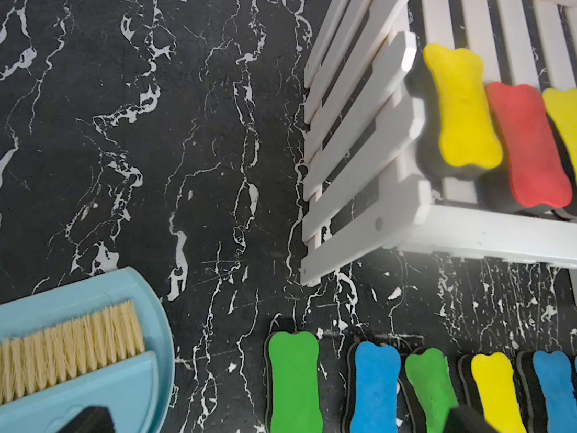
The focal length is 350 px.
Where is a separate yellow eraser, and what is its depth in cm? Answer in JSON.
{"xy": [467, 143], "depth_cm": 18.0}
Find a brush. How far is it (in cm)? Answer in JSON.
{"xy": [17, 368], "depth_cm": 23.1}
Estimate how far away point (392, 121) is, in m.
0.169
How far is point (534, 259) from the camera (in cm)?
18.4
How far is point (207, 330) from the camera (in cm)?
27.2
